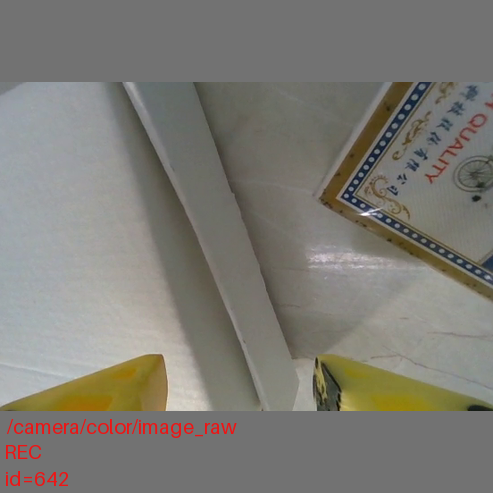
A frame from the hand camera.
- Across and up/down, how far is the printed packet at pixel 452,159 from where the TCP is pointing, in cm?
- Right by 4.2 centimetres and up by 5.7 centimetres.
